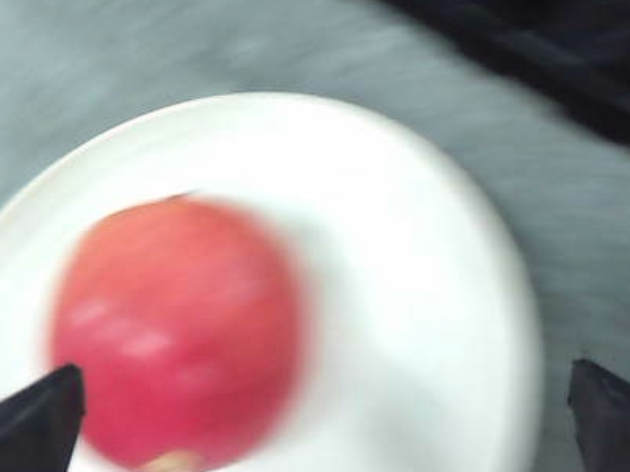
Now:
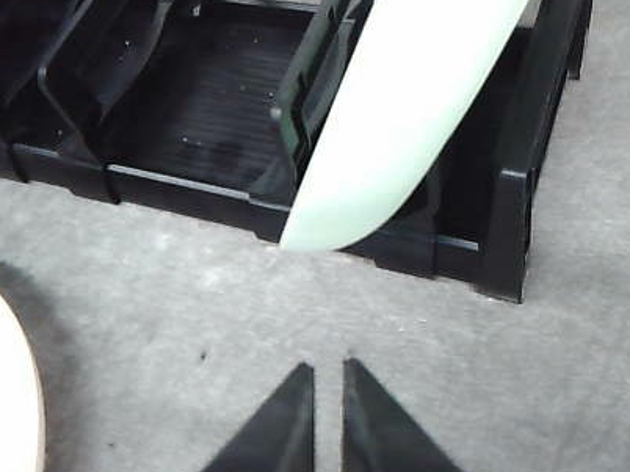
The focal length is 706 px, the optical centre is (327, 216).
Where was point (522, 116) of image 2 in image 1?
out of view
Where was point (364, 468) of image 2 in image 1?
on the gripper
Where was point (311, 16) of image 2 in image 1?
out of view
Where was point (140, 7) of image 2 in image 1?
out of view
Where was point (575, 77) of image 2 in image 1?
out of view
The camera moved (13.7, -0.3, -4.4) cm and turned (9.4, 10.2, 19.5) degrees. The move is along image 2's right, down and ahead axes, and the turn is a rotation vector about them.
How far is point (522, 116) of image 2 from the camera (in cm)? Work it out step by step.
In image 1: out of view, so can't triangulate
Depth ≈ 20.4 cm
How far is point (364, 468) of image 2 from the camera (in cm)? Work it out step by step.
In image 1: it moves with the camera, so can't triangulate
Depth ≈ 9.0 cm
